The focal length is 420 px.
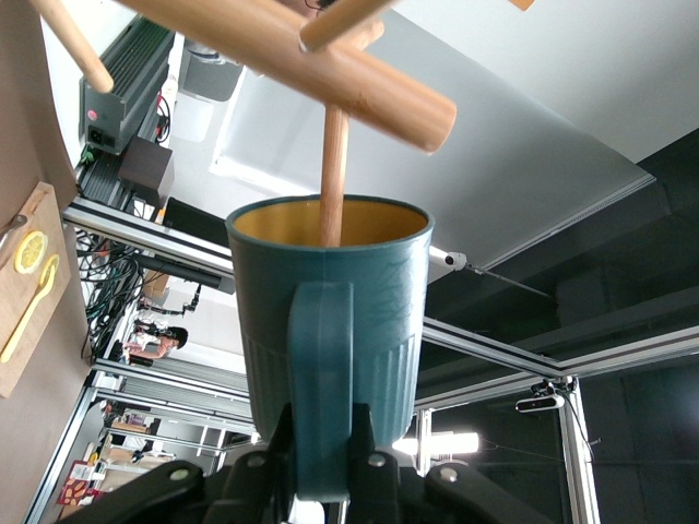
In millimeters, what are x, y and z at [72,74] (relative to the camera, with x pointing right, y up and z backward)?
(-382, 262, -572)

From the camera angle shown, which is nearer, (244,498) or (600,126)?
(244,498)

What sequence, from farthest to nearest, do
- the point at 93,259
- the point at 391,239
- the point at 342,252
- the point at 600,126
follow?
the point at 600,126 → the point at 93,259 → the point at 391,239 → the point at 342,252

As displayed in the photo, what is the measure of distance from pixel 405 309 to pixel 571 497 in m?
1.177

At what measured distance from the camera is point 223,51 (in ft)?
0.495

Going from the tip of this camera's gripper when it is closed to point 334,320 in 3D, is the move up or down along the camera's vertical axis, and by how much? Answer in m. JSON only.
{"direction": "up", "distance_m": 0.047}

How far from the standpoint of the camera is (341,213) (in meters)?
0.188

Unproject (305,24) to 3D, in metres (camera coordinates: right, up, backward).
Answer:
(-0.017, 0.086, -0.149)

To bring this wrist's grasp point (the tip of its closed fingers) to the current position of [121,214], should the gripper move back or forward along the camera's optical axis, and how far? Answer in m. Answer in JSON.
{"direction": "forward", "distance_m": 0.559}

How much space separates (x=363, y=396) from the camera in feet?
0.490

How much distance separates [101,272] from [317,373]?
113.6 cm

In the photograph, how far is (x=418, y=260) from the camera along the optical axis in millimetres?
144

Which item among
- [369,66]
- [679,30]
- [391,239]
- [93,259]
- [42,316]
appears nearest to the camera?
[369,66]

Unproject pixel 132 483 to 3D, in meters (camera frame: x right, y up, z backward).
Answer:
(-0.056, -0.055, -0.106)

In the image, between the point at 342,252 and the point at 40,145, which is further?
the point at 40,145

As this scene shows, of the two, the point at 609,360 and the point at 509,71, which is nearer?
the point at 609,360

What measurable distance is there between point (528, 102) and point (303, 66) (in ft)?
10.024

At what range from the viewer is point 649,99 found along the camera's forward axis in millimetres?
2642

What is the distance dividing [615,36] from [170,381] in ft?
9.395

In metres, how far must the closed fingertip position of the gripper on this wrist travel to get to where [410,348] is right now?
0.046

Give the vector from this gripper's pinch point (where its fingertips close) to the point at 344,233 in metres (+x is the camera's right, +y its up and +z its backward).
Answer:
(0.006, 0.079, -0.044)

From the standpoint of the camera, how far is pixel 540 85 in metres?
2.607

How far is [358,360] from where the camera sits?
0.470 ft

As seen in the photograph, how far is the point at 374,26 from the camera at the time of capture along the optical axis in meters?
0.178

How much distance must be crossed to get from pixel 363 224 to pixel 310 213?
2.7cm

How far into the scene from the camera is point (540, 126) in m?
2.945

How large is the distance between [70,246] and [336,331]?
874 millimetres
